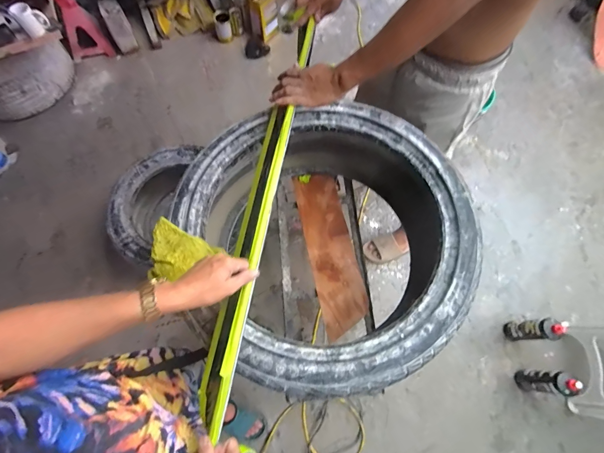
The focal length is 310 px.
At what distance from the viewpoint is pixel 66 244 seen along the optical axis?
1.534m

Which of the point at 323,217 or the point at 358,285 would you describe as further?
the point at 323,217

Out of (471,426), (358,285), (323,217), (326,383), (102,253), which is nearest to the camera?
(326,383)

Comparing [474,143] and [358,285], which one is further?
[474,143]

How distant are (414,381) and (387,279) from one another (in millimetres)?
454

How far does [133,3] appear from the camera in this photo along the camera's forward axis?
2.188m

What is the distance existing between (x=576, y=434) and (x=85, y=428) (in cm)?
169.6

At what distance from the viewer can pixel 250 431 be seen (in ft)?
3.891

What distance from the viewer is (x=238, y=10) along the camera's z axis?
6.793ft

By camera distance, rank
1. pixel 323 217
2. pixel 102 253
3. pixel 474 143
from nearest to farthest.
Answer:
pixel 323 217, pixel 102 253, pixel 474 143

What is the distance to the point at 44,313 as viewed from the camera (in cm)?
35.1

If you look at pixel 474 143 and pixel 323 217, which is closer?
pixel 323 217

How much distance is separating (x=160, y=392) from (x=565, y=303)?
170.9 cm

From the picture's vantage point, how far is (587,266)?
151.3 cm

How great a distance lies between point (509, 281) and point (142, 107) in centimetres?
224.6

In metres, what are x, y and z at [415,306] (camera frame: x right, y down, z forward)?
(0.224, 0.159, 0.601)

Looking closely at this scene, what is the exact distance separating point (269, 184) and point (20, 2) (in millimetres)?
1744

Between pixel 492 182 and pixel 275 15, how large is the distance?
66.46 inches

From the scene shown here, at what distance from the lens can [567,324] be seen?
1356mm

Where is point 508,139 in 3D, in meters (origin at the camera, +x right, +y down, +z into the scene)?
(1.214, -0.505, 1.830)

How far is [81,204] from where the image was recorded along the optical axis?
1625 mm

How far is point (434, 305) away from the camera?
0.582 meters

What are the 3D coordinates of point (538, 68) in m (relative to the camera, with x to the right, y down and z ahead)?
(1.507, -0.999, 2.011)
